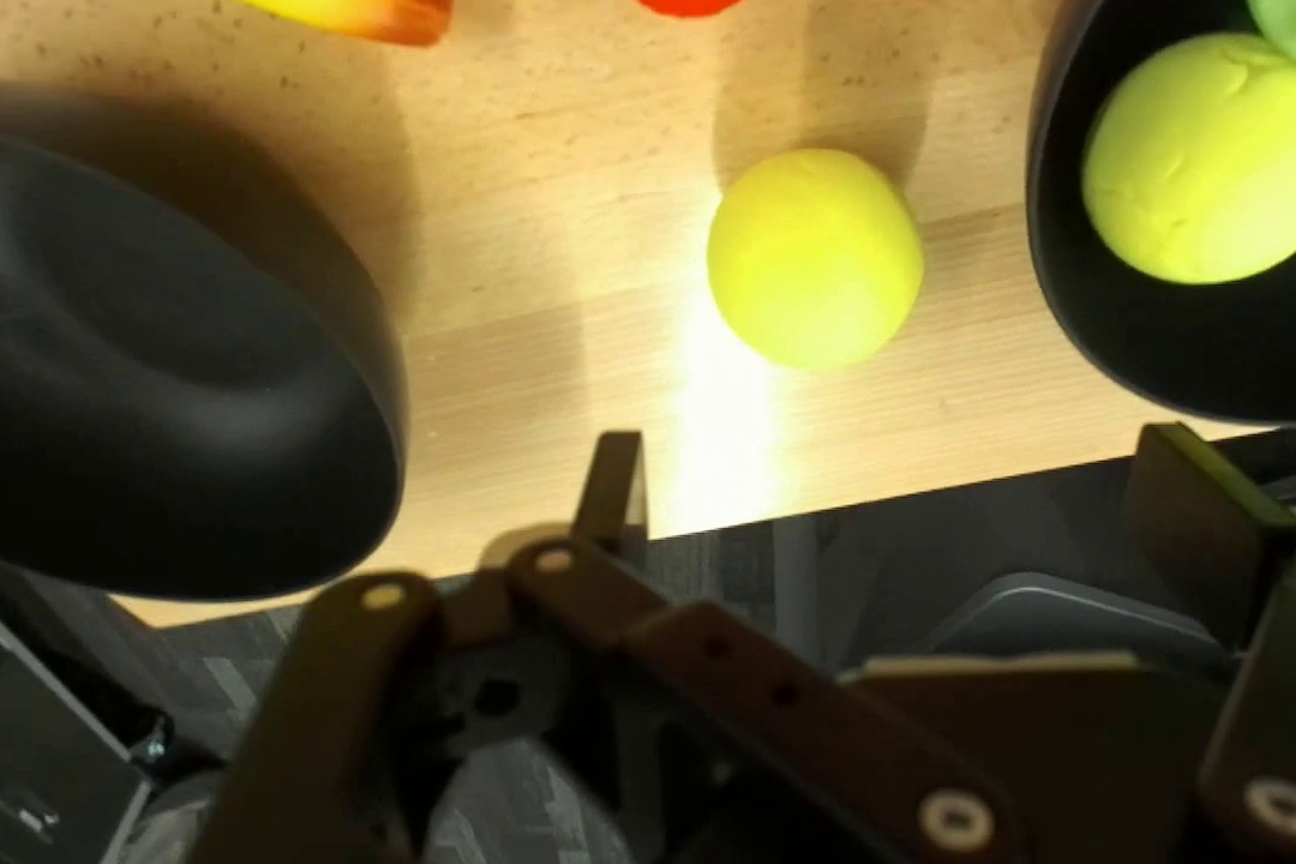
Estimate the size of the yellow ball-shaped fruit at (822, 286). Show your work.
Actual span ≈ 5.7 cm
Edge pixels: (778, 154), (848, 364)
Apparent span = √((848 - 778)² + (364 - 154)²) = 221 px
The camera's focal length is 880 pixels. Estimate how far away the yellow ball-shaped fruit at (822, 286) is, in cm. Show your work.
Depth = focal length · actual span / apparent span = 880 · 5.7 / 221 = 22.7 cm
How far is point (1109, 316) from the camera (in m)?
0.222
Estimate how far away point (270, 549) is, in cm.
29.1
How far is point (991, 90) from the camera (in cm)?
24.1
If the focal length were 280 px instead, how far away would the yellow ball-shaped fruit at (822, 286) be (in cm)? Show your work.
Depth = focal length · actual span / apparent span = 280 · 5.7 / 221 = 7.2 cm
